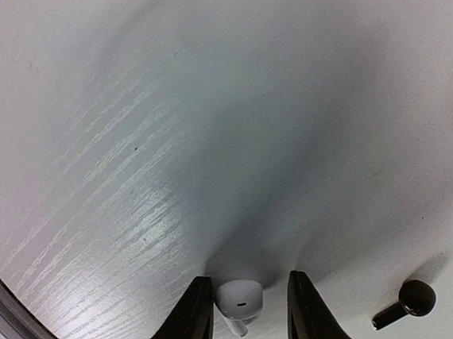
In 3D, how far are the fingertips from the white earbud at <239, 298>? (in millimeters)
6 mm
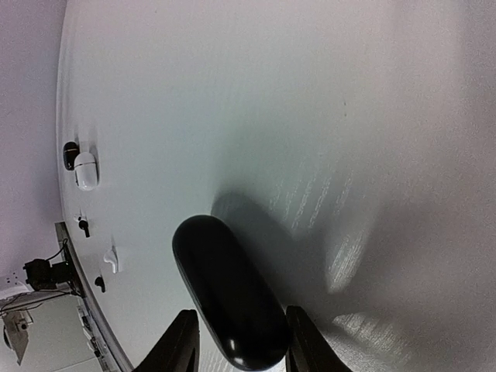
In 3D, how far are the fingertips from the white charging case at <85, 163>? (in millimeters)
255 mm
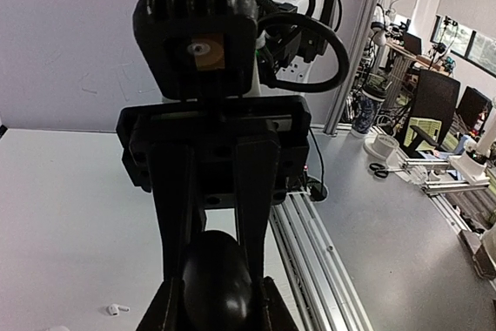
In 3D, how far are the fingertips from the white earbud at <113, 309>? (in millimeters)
393 mm
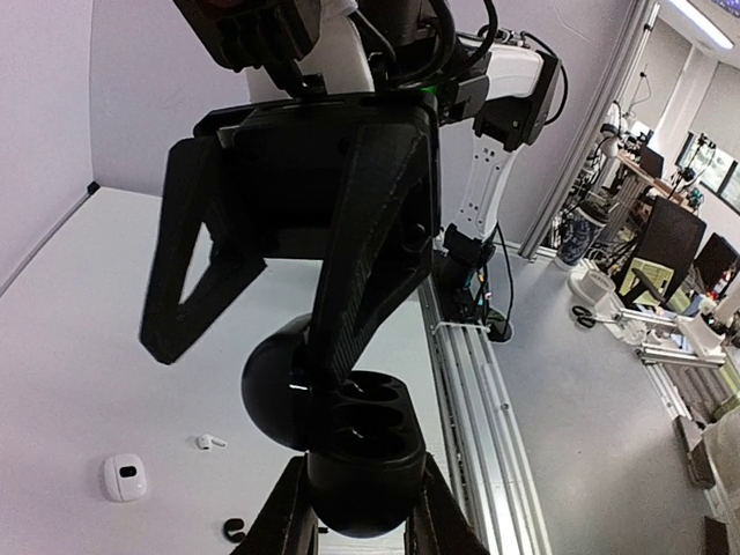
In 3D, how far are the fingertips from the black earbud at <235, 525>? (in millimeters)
343 mm
